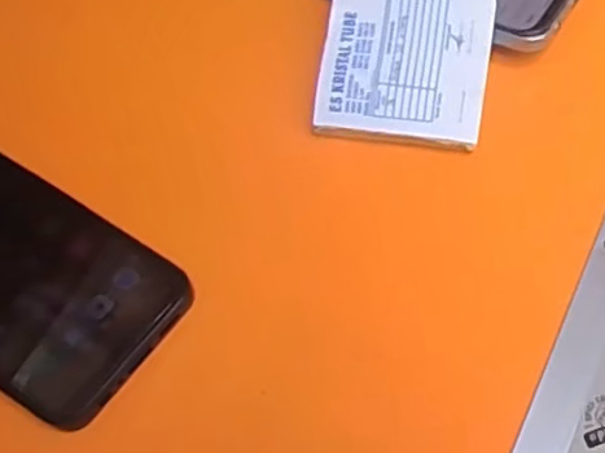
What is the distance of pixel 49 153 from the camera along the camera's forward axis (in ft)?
1.12

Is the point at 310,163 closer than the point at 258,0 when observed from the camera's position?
Yes

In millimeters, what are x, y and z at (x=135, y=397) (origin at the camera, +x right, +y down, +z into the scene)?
(-66, 68, 288)

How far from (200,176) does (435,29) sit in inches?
5.02

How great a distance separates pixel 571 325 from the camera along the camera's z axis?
27.1 cm

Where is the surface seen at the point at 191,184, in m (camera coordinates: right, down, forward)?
(-0.050, -0.018, 0.340)

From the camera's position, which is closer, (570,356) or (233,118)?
(570,356)

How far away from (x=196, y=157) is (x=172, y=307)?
86 mm

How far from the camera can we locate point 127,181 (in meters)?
0.34

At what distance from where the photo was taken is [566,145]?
1.178 feet

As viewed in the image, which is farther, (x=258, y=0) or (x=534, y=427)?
(x=258, y=0)

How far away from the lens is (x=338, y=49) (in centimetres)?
34.6

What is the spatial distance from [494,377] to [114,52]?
0.821ft

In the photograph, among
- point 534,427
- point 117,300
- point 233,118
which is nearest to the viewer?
point 534,427

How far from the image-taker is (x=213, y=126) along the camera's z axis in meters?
0.37

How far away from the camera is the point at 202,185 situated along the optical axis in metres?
0.34

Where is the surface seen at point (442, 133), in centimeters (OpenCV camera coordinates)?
(6.2, -4.0, 32.4)

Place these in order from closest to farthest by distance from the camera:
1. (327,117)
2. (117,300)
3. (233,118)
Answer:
(117,300)
(327,117)
(233,118)

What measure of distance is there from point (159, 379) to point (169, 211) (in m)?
0.07

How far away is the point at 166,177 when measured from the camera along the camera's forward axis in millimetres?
342

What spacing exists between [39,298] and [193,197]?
77mm

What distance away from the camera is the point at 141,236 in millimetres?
309

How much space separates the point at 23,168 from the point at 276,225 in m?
0.11
